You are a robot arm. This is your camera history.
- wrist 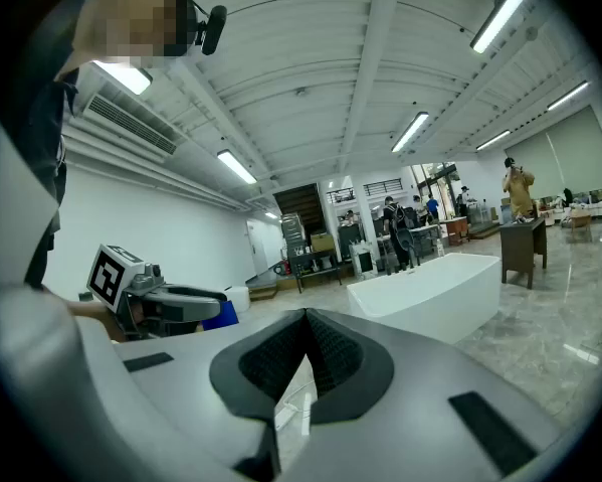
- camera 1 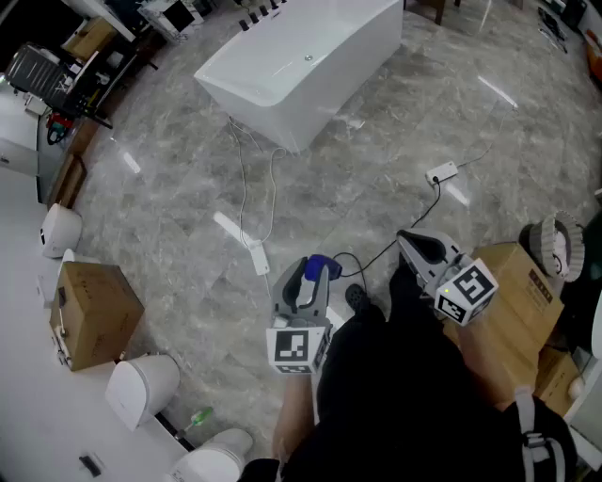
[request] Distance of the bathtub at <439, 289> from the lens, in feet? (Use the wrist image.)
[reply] 2.9 feet
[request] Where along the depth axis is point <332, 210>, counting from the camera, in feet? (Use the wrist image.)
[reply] 13.4 feet
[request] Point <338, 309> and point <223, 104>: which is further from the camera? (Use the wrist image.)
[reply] point <338, 309>
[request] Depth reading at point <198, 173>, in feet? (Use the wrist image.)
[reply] 8.3 feet
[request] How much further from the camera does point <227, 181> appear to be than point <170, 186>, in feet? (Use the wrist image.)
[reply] 3.4 feet
